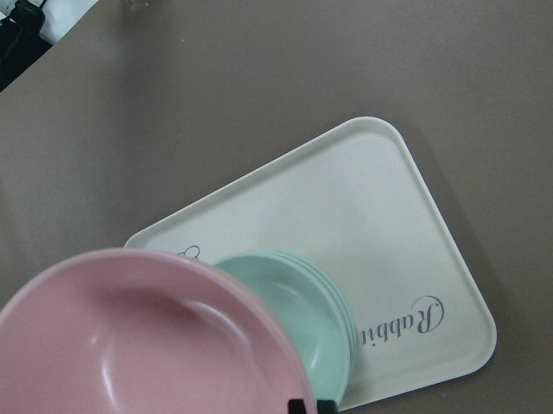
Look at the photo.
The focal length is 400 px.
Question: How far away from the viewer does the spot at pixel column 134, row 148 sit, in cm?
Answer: 43.1

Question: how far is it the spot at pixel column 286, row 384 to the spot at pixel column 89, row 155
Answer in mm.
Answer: 373

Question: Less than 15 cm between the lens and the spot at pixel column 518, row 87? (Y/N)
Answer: N

